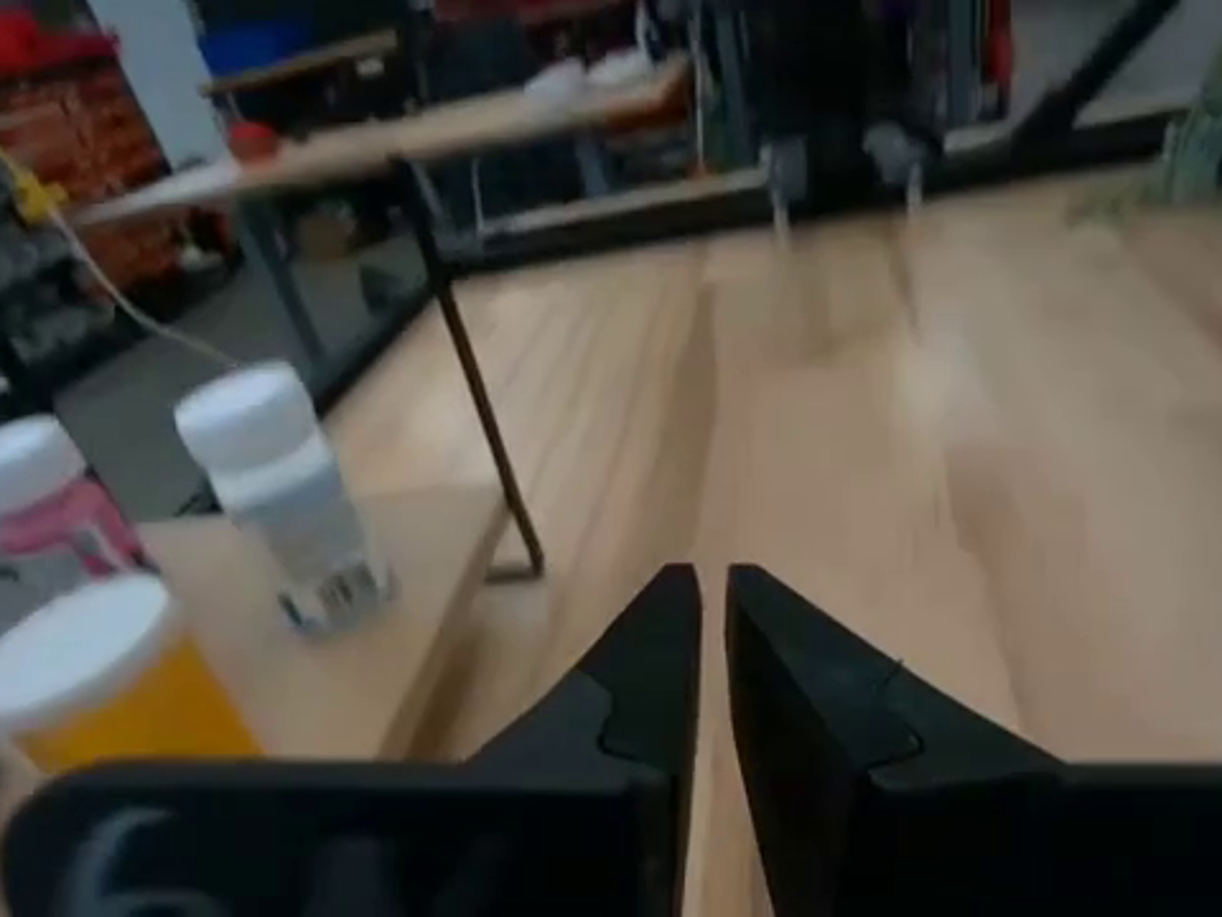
### Would the white bottle near (250,431) have to move rightward in the picture to reach its centre?
yes

### In an unmirrored copy of the camera image, which side of the cap near (19,462) would the white bottle near (250,431) appear on: left or right?
right

